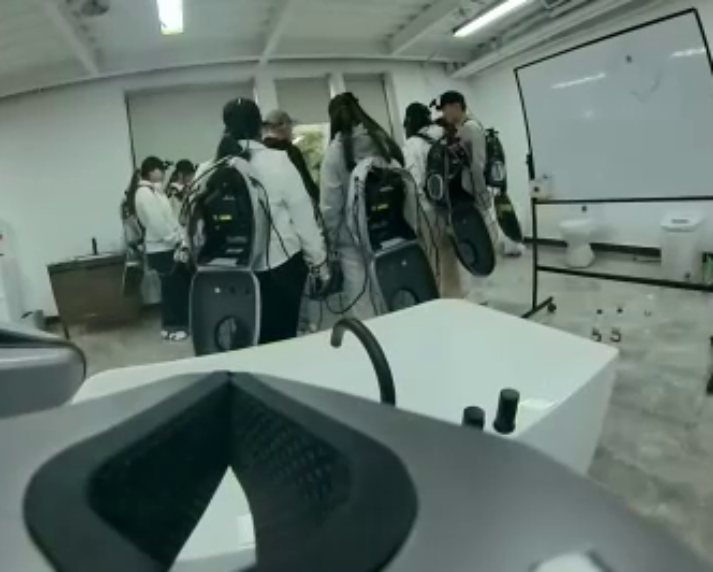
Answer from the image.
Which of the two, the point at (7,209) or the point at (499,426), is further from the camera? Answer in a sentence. The point at (7,209) is deeper.
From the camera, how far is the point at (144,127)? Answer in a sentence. It's about 2.59 meters away.
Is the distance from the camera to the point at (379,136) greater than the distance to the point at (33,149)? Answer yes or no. no
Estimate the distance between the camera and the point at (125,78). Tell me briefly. Roughly 2.31 meters from the viewpoint.
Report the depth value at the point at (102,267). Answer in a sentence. It's 2.25 meters away.
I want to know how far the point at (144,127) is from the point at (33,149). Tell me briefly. Roughly 1.27 meters in a straight line.
